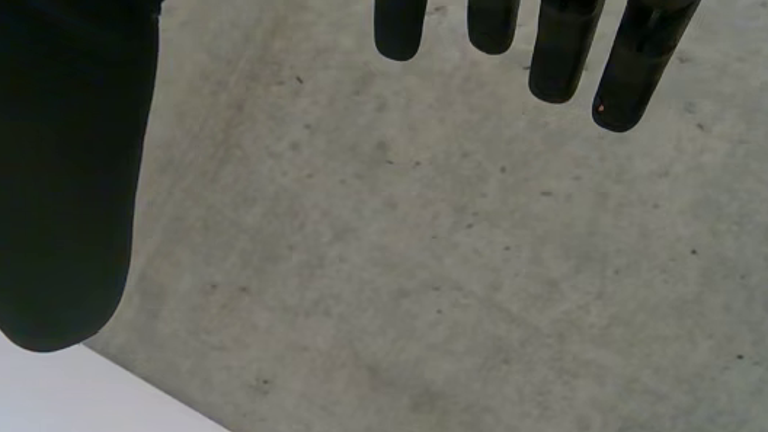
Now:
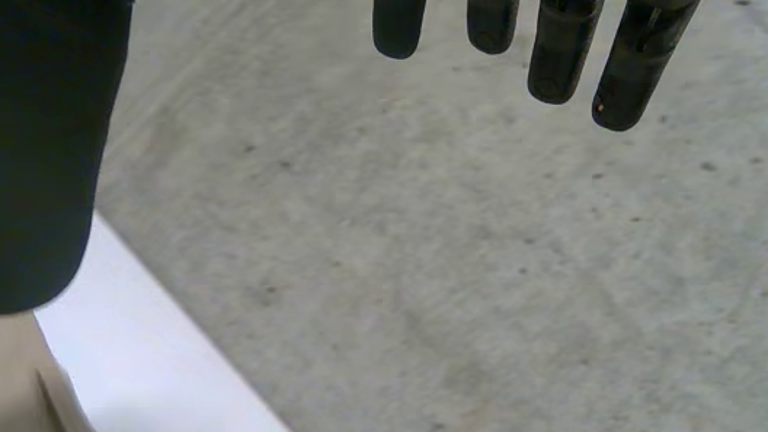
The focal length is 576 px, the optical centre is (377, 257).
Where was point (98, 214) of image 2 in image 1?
[122, 368]
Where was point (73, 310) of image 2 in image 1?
out of view
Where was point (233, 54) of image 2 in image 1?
[179, 221]
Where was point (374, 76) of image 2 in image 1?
[285, 205]
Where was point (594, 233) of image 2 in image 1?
[480, 267]
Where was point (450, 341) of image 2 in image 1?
[404, 377]
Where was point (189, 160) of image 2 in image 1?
[174, 308]
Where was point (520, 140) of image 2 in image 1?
[405, 218]
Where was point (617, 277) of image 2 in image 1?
[507, 293]
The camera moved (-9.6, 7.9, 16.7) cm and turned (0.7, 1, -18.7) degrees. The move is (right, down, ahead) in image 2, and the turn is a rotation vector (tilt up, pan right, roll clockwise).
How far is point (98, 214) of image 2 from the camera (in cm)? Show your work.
In image 1: (122, 368)
Lens distortion: small
Without the rotation = (122, 368) rotated by (-0.7, -1, 18.7) degrees = (86, 286)
Disparity in y = 286 - 214 = 72 px
Pixels from centre = 286 - 257 = 29 px
Depth = (focal length × move down - pixels from centre × move ahead) / disparity = (576 × 7.9 - 29 × 16.7) / 72 = (4550.4 - 484.3) / 72 = 4066.1 / 72 = 56.5 cm
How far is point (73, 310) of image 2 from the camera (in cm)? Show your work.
In image 1: out of view, so can't triangulate
Estimated depth ≈ 43.4 cm
